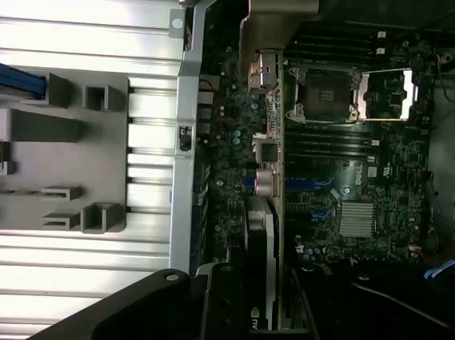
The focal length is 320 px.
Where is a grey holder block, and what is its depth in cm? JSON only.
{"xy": [101, 218], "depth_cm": 39.4}
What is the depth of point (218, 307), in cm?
8.1
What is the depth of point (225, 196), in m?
0.40
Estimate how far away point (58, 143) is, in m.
0.41
